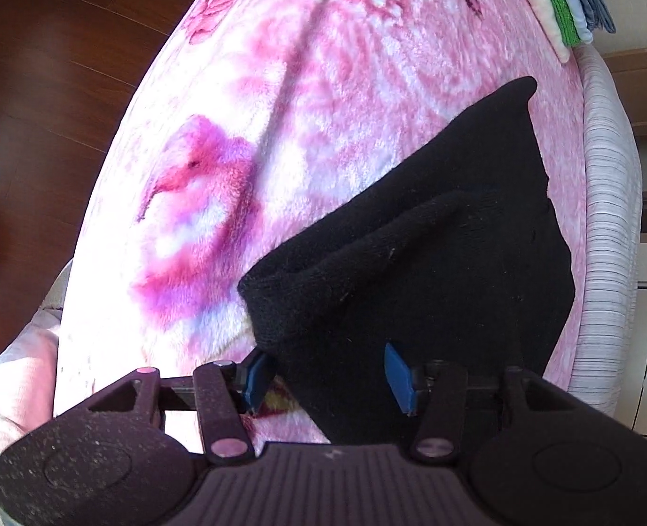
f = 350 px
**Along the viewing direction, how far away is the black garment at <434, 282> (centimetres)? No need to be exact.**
Roughly 22cm.

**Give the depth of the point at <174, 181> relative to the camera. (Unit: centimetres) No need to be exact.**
Around 14cm.

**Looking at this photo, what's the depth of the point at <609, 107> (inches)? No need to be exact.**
Roughly 26in.

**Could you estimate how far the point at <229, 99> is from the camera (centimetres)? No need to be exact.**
That's 15cm.

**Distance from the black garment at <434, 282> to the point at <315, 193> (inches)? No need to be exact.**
Just about 4in.

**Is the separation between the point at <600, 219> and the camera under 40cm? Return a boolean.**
False

